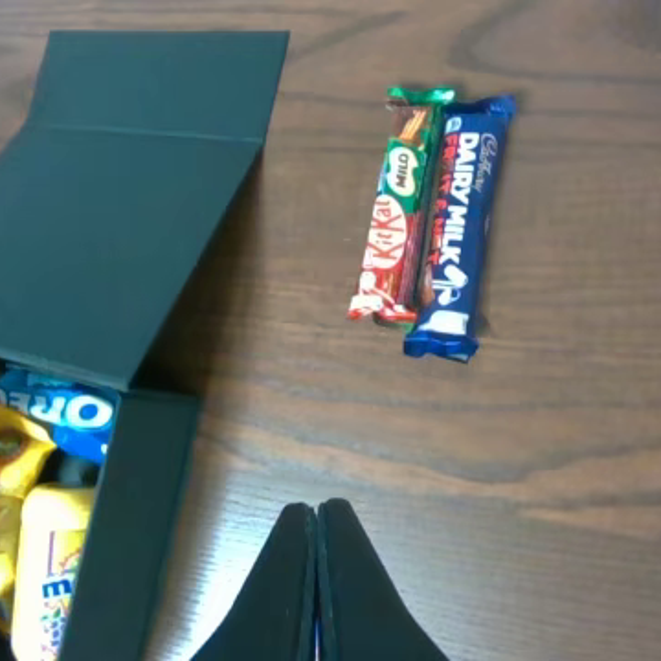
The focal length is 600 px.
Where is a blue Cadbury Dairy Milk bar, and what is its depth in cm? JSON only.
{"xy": [443, 336], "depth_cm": 30.6}
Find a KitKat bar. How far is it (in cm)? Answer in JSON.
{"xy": [384, 294], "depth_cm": 32.1}
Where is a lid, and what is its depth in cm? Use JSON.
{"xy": [43, 281], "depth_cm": 34.3}
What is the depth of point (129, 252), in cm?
34.3
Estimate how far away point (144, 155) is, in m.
0.393
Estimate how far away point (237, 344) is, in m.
0.366
